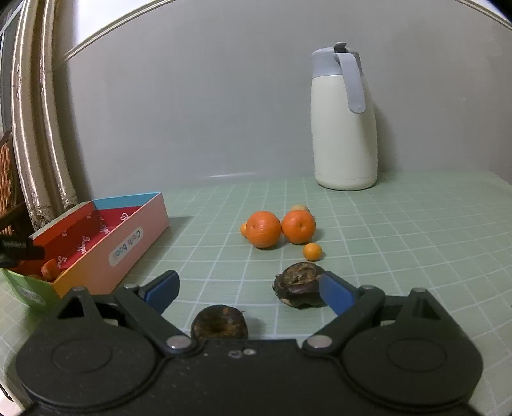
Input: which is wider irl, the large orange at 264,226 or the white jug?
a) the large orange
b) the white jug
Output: b) the white jug
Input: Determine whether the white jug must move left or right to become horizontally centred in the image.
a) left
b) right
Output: a) left
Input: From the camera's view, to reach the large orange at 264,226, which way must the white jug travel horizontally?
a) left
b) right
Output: a) left
